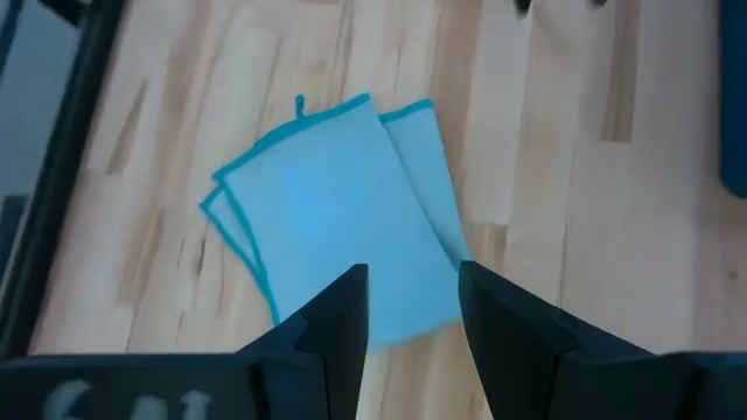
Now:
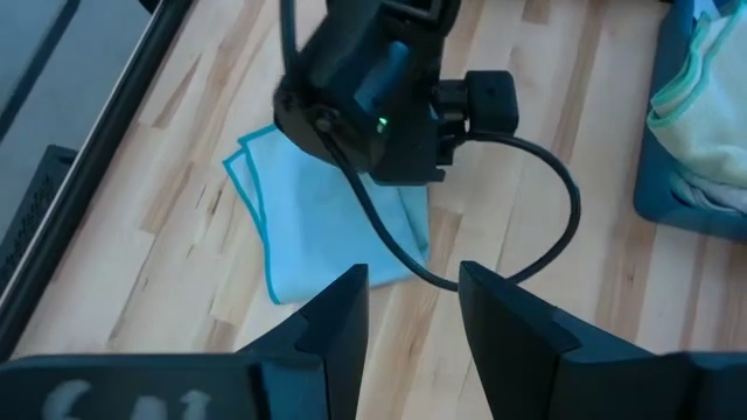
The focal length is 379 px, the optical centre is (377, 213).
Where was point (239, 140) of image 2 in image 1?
[215, 176]
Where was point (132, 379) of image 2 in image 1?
on the gripper
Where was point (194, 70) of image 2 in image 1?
[143, 95]
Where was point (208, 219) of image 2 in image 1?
[195, 279]
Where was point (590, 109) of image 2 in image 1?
[644, 66]
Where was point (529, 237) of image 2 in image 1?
[594, 242]
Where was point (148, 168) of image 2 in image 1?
[111, 226]
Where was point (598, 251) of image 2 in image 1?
[684, 247]
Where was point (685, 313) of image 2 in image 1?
out of view
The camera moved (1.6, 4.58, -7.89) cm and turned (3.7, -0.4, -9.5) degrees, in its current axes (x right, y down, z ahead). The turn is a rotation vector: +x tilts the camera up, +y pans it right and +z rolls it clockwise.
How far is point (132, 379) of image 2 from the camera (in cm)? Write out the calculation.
Match in image 1: it moves with the camera, so can't triangulate
Depth by eye: about 3.6 cm
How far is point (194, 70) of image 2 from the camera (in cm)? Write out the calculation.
Match in image 1: (143, 95)
Lens distortion: small
With the camera's turn undone = (143, 95) rotated by (-3.7, 0.4, 9.5) degrees = (172, 86)
Parallax in x = 172 - 194 = -22 px
Pixels from centre = 172 - 377 = -205 px
Depth = (focal length * move right - pixels from centre * move ahead) / parallax = (379 * 1.6 - (-205) * (-7.89)) / (-22) = (606.4 - 1617.45) / (-22) = -1011.05 / (-22) = 46.0 cm
